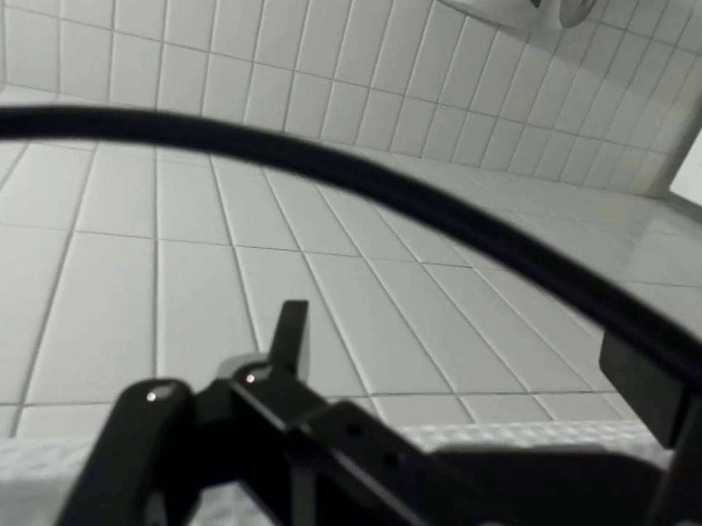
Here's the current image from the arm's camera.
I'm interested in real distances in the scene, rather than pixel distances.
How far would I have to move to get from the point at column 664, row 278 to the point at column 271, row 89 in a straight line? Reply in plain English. The direct distance between the point at column 664, row 278 and the point at column 271, row 89 works out to 738 millimetres.
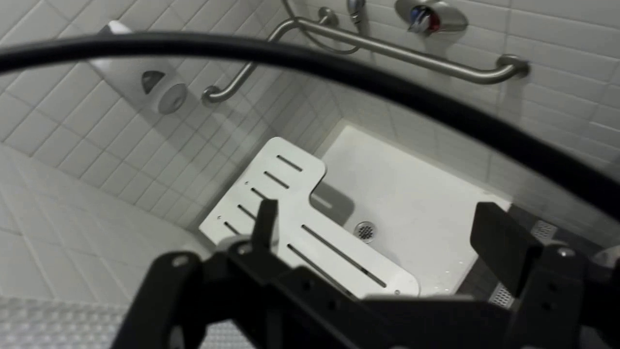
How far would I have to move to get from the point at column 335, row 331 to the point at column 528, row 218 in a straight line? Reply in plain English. The direct distance between the point at column 335, row 331 and the point at column 528, row 218 works out to 1887 millimetres.
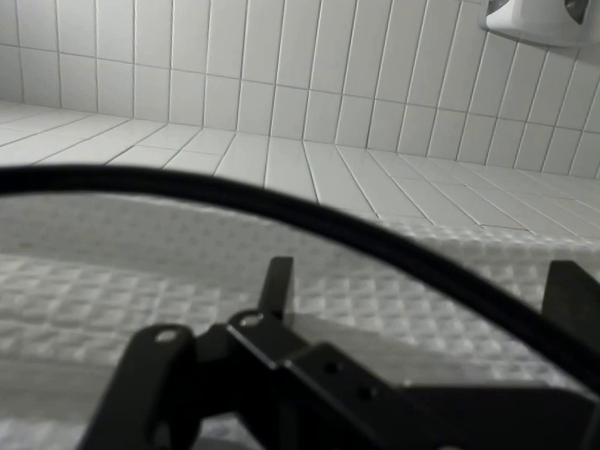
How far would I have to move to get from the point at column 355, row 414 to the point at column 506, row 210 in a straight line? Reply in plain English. The direct distance between the point at column 355, row 414 and the point at column 506, row 210 works out to 731 millimetres.
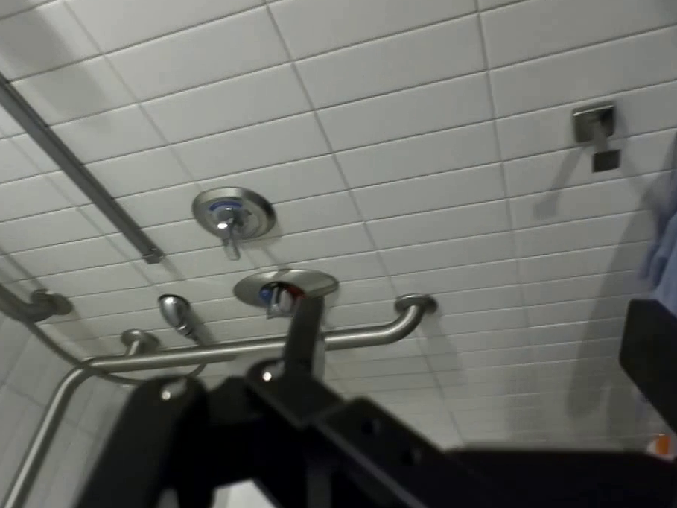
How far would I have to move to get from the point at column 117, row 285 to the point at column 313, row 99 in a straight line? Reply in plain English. The direct distance between the point at column 117, row 285 and the point at column 313, row 99 works out to 643 millimetres.
